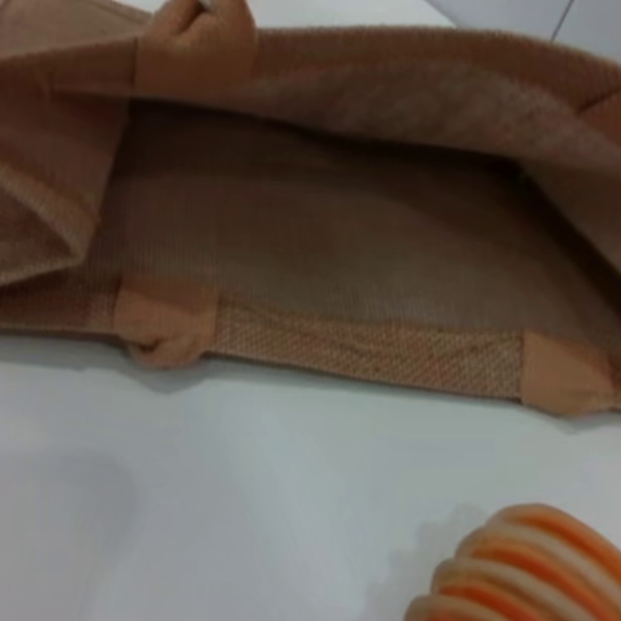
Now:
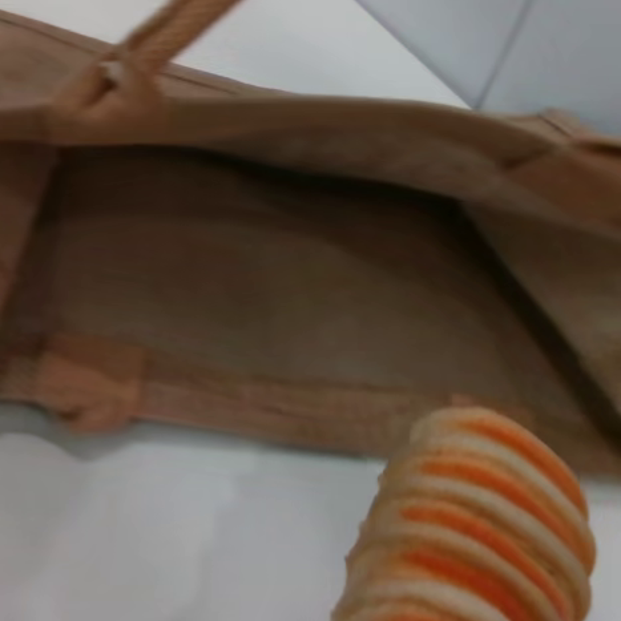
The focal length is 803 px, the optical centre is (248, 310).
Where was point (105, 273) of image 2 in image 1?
[174, 222]
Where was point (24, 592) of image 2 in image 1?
[112, 509]
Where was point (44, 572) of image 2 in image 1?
[130, 492]
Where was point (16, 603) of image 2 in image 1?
[105, 519]
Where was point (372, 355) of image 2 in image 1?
[441, 299]
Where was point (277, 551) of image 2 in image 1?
[356, 478]
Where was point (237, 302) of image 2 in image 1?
[303, 250]
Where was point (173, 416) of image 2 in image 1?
[248, 351]
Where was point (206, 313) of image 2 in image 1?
[274, 259]
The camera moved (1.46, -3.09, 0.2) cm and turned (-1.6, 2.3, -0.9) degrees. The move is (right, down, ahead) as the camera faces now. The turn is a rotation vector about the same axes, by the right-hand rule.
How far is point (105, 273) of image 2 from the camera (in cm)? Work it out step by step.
In image 1: (174, 222)
Lens distortion: small
Without the rotation = (174, 222) rotated by (1.6, -2.3, 0.9) degrees = (143, 197)
Parallax in y = 197 - 273 = -76 px
Pixels from centre = 197 - 310 = -113 px
Depth = (focal length * move down - pixels from centre * move ahead) / parallax = (803 * (-3.09) - (-113) * 0.2) / (-76) = (-2481.27 - (-22.6)) / (-76) = -2458.67 / (-76) = 32.4 cm
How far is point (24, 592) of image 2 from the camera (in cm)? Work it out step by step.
In image 1: (112, 509)
Lens distortion: small
Without the rotation = (112, 509) rotated by (1.6, -2.3, 0.9) degrees = (77, 484)
Parallax in y = 484 - 592 = -108 px
Pixels from centre = 484 - 310 = 174 px
Depth = (focal length * move down - pixels from centre * move ahead) / parallax = (803 * (-3.09) - 174 * 0.2) / (-108) = (-2481.27 - 34.8) / (-108) = -2516.07 / (-108) = 23.3 cm
